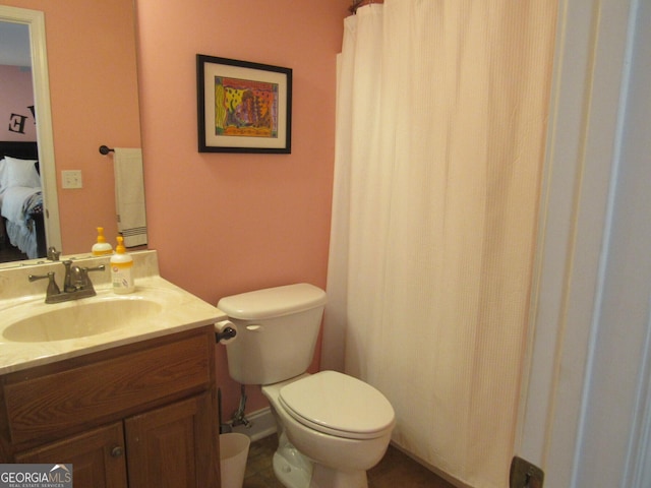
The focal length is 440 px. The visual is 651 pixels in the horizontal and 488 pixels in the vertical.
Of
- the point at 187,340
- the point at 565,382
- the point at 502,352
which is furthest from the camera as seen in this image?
the point at 502,352

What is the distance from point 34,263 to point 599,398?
1612 mm

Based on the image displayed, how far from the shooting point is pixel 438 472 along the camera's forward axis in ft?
6.24

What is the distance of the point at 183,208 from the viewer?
5.75ft

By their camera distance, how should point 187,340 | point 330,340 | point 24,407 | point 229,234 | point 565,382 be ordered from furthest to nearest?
1. point 330,340
2. point 229,234
3. point 187,340
4. point 24,407
5. point 565,382

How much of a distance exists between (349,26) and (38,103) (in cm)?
132

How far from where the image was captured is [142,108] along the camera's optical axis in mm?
1609

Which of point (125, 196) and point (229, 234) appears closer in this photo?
point (125, 196)

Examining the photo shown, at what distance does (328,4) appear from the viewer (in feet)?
6.64

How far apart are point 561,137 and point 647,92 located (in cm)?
8

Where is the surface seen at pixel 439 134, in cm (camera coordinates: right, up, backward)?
(43, 41, -164)

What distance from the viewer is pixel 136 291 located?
5.03 feet

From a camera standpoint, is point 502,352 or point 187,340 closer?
point 187,340

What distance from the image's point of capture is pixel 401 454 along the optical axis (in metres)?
2.06

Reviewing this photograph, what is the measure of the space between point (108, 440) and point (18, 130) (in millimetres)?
991

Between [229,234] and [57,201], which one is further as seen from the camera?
[229,234]

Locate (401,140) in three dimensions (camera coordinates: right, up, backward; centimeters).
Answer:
(31, 42, -179)

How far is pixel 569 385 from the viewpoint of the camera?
1.55 feet

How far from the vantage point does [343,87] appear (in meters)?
2.06

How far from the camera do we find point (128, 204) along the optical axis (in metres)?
1.61

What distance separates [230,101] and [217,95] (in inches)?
2.4

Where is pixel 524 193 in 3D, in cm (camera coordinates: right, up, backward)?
(64, 16, -142)

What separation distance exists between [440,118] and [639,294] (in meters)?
1.31
